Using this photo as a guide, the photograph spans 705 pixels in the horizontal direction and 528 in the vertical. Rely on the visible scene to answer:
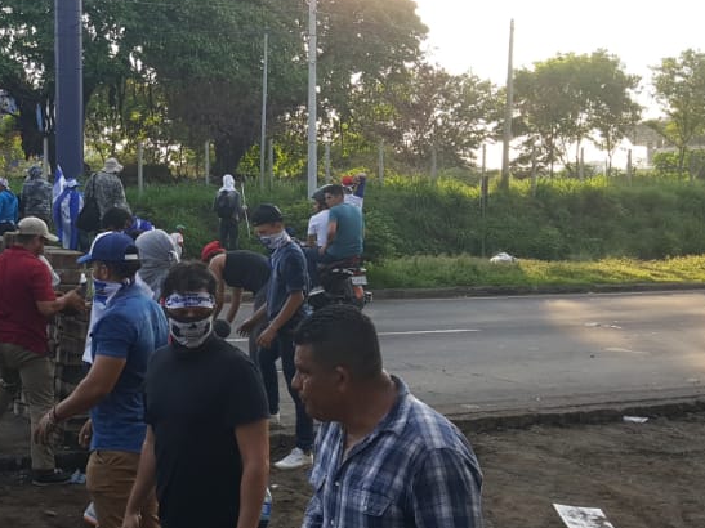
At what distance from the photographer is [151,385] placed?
412 centimetres

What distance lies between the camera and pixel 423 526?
2.95m

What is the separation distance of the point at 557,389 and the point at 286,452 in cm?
411

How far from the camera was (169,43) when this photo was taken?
103 feet

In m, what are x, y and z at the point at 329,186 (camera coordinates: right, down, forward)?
(-0.22, -0.71, 10.43)

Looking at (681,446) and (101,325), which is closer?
(101,325)

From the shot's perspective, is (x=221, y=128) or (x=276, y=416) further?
(x=221, y=128)

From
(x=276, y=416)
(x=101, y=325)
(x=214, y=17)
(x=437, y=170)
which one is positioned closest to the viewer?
(x=101, y=325)

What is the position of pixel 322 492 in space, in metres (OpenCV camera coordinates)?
(-0.09, 0.66, 3.26)

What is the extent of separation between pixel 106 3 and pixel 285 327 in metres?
24.3

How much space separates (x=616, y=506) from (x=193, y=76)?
27.0 m

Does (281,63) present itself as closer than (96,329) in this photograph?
No

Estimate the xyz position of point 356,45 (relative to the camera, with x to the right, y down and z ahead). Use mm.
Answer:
(71, -7382, 38758)

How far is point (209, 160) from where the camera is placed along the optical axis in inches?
1433

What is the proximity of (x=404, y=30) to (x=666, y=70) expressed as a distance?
1780 centimetres

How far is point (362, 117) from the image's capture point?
135 feet

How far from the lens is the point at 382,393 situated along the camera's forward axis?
10.3 ft

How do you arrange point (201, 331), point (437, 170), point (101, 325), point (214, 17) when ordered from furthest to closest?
point (437, 170) → point (214, 17) → point (101, 325) → point (201, 331)

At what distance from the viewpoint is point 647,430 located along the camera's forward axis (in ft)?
32.9

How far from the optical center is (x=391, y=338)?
14.6 m

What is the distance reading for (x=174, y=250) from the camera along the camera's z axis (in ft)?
21.8

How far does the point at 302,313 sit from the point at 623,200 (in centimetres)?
3238

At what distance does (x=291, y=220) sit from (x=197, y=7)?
27.6 ft
